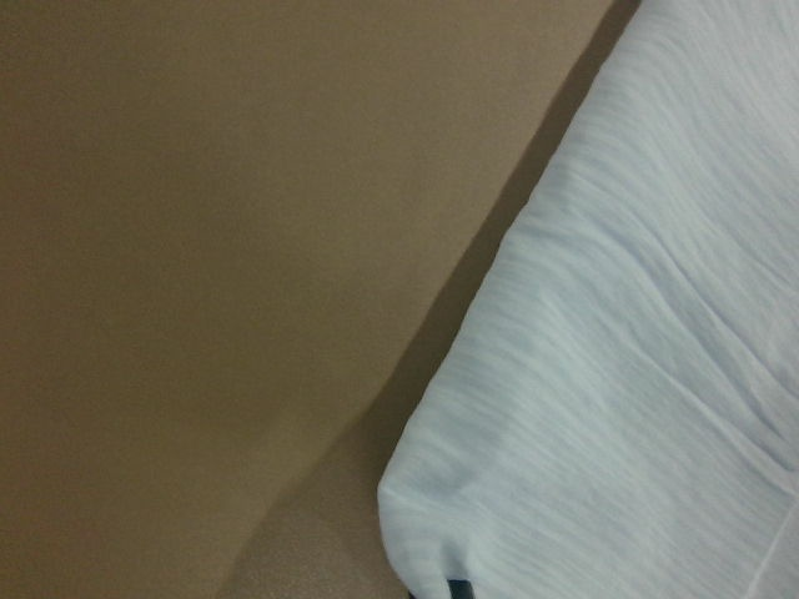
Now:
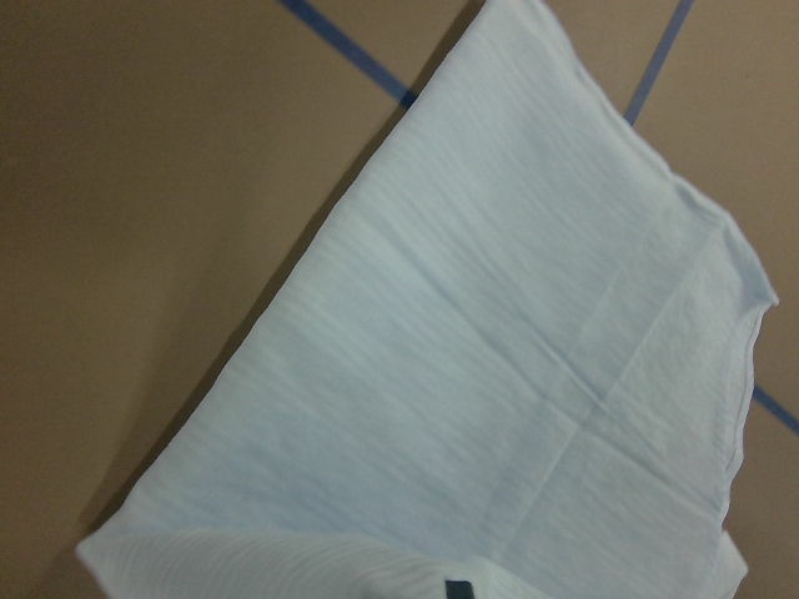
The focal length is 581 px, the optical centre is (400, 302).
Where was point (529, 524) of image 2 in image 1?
out of view
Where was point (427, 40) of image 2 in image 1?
out of view
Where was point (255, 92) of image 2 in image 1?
out of view
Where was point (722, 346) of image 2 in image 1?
out of view
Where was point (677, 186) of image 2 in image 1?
out of view
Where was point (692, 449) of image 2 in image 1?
out of view
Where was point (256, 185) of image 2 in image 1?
out of view
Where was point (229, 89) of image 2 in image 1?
out of view
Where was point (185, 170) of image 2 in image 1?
out of view
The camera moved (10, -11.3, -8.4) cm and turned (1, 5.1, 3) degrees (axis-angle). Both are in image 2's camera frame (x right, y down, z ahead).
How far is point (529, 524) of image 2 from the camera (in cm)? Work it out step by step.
Match in image 1: out of view, so can't triangulate
Depth by eye: about 34.0 cm
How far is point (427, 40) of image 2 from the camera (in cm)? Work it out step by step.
Match in image 1: out of view, so can't triangulate
Depth by eye: about 31.6 cm
